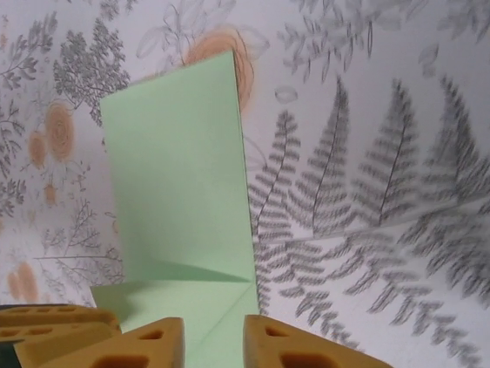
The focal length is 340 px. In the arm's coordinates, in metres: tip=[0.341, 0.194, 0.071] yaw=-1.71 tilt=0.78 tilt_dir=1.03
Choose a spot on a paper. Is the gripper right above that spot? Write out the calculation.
Paper: at (173, 135)
Spot straight below the gripper: (310, 276)
Offset right in the image ~ -0.074 m
Offset up in the image ~ 0.055 m
Image right, in the arm's axes = (cos(yaw), sin(yaw)) = (cos(-1.71), sin(-1.71)) = (-0.139, -0.990)
Image up, in the arm's axes = (-sin(yaw), cos(yaw)) = (0.990, -0.139)
Move = offset right * image right + offset up * image up = -0.074 * (-0.139, -0.990) + 0.055 * (0.990, -0.139) = (0.065, 0.066) m
Target = tip + move = (0.341, 0.194) + (0.065, 0.066) = (0.406, 0.260) m
Length of the move = sqrt(0.065**2 + 0.066**2) = 0.093 m
Lined up (within 0.02 m)? 0.093 >= 0.02, so no
